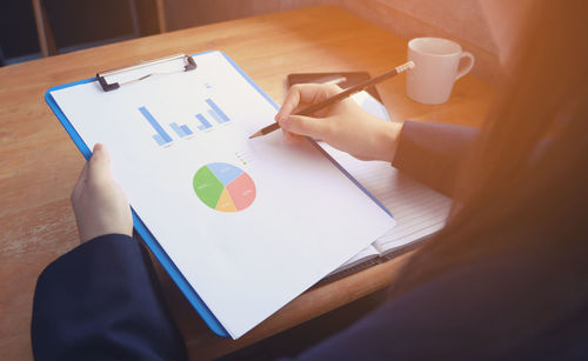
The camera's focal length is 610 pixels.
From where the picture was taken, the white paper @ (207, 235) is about 58 cm away.
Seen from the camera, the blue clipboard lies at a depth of 58 cm.
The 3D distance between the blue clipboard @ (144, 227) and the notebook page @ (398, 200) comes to 27 cm.
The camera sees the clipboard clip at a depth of 77 cm.
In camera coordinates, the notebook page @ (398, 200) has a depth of 66 cm.
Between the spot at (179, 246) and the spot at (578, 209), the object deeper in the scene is the spot at (179, 246).
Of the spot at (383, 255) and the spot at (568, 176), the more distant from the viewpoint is the spot at (383, 255).
